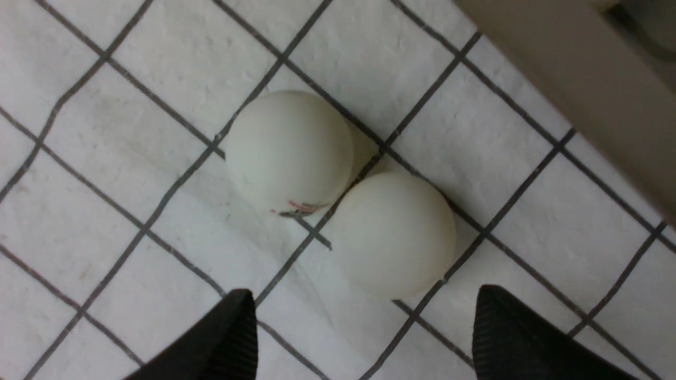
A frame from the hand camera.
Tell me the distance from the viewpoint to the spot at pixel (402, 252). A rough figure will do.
16cm
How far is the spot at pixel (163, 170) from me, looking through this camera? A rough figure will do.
18cm
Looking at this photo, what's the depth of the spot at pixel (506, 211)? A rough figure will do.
18cm
